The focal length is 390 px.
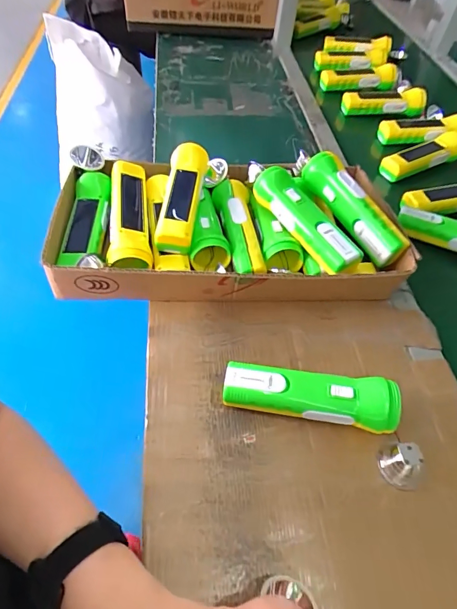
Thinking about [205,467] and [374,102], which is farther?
[374,102]

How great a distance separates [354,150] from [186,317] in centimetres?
68.7

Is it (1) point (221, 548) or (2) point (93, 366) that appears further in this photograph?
(2) point (93, 366)

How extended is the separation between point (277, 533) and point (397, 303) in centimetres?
31.1

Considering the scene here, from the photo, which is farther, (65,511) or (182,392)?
(182,392)

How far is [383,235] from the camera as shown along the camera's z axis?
17.88 inches

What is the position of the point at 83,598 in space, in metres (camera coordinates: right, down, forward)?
(-0.093, 0.190, 0.250)

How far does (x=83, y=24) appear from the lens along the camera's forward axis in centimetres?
130.3

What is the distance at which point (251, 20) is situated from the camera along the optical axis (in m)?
1.04

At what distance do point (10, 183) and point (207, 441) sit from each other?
1.77 meters

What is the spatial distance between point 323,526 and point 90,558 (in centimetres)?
19.0

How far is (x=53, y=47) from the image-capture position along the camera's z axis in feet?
4.33

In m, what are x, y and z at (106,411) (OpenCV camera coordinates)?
(-0.529, 0.464, 1.683)

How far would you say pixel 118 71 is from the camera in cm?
134.1

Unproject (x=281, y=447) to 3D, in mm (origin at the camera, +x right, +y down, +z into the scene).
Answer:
(51, 138, 372)

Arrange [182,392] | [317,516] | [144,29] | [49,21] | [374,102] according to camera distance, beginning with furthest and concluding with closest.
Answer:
[49,21]
[144,29]
[374,102]
[182,392]
[317,516]

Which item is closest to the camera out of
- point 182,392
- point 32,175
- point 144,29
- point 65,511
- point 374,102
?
point 65,511

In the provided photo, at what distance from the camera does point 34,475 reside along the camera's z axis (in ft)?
1.04

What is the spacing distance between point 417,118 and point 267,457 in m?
0.76

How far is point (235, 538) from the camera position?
0.32m

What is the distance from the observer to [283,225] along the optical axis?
0.49 meters

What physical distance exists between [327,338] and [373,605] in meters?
0.25

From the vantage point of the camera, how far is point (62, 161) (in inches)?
58.77
